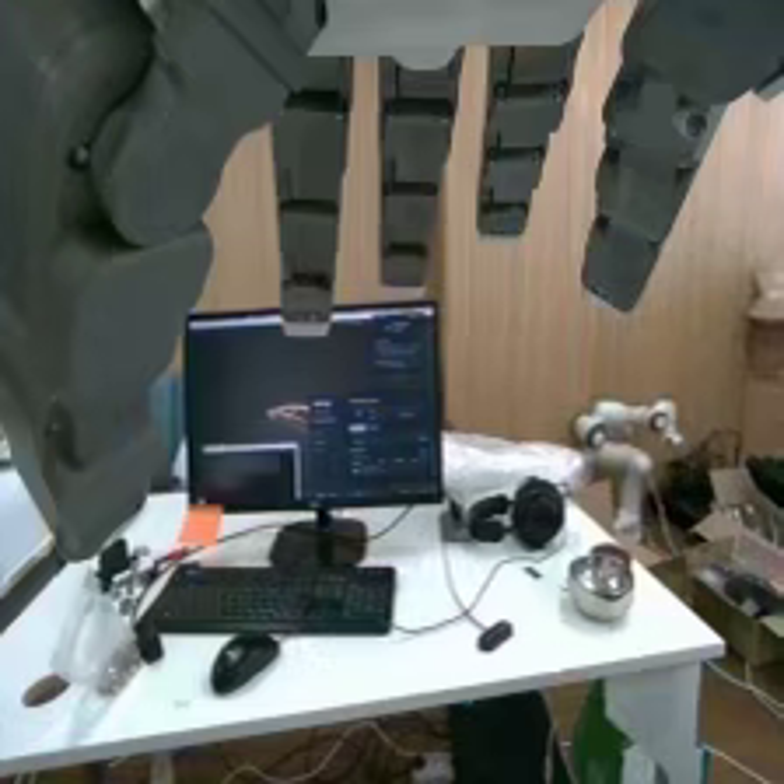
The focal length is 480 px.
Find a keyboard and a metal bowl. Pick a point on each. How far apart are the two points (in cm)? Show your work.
Keyboard: pixel (201, 600), depth ≈ 87.8 cm
Metal bowl: pixel (603, 582), depth ≈ 83.4 cm
Difference in the image plane ≈ 72.2 cm
Depth difference = 87.8 - 83.4 = 4.4 cm
Total distance = √(difference in the image plane² + depth difference²) = √(72.2² + 4.4²) = 72.3 cm
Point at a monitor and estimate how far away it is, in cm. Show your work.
Location: (344, 418)
Opposite edges: (190, 442), (438, 427)
Apparent size = √((438 - 190)² + (442 - 427)²) = 248 px
True size ≈ 52.5 cm
Distance from the camera = focal length × true size / apparent size = 480 × 52.5 / 248 = 101.6 cm
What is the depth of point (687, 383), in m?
2.948
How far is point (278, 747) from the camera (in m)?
1.614
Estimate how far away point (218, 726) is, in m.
0.653
